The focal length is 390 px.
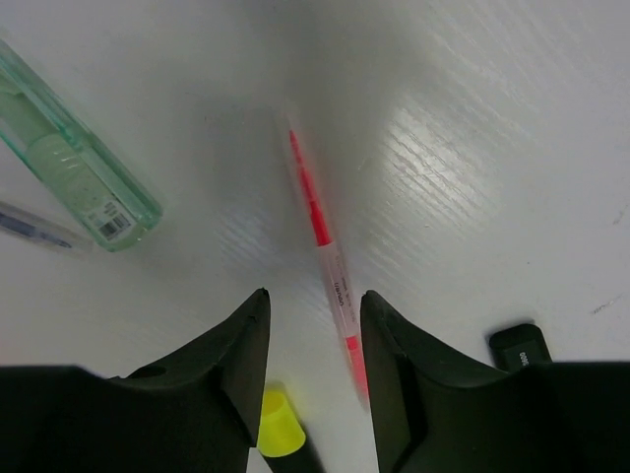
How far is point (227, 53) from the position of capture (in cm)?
13.4

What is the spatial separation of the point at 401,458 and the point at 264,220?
0.107 m

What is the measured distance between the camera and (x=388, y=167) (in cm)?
15.1

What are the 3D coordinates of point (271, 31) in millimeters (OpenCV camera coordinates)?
(-17, -71, 130)

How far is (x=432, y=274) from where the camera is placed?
172 millimetres

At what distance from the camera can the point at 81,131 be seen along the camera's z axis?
0.464ft

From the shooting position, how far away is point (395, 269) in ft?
0.561

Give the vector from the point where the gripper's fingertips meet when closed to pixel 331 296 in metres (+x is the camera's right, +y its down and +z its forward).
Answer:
(0.007, 0.003, 0.027)

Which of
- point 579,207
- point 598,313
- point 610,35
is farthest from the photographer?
point 598,313

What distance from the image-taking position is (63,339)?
191mm

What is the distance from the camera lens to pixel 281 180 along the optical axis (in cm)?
15.4

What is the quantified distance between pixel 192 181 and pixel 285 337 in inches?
3.36

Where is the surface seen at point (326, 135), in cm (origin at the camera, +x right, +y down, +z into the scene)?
(0.2, -4.0, 14.6)

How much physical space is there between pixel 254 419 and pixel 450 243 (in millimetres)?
105

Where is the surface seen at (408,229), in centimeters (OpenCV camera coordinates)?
(3.6, -0.5, 16.2)

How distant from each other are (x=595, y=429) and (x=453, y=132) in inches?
5.11

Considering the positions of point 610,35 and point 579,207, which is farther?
point 579,207

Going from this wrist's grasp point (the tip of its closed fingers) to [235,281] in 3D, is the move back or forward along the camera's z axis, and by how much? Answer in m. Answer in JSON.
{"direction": "forward", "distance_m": 0.026}

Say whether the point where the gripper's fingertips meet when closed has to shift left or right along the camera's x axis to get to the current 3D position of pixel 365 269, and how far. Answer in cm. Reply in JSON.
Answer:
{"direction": "right", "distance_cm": 2.2}

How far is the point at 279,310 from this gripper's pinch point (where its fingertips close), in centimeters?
3.9

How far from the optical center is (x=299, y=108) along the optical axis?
0.464ft

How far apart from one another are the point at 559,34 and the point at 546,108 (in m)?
0.024

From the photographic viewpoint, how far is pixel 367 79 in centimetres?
13.7

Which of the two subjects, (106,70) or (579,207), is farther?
(579,207)

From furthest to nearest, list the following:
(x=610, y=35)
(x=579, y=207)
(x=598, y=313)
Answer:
(x=598, y=313)
(x=579, y=207)
(x=610, y=35)

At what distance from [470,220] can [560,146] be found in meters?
0.043
